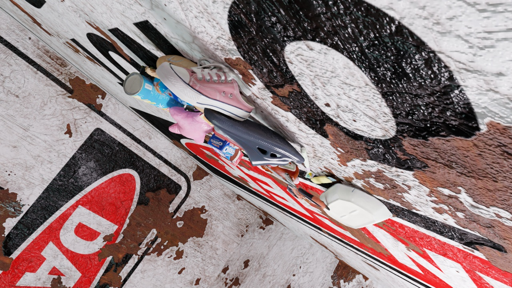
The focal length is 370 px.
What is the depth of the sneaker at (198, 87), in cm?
73.2
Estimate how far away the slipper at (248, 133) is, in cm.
84.9
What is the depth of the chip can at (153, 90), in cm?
111.3
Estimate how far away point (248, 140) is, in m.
0.928
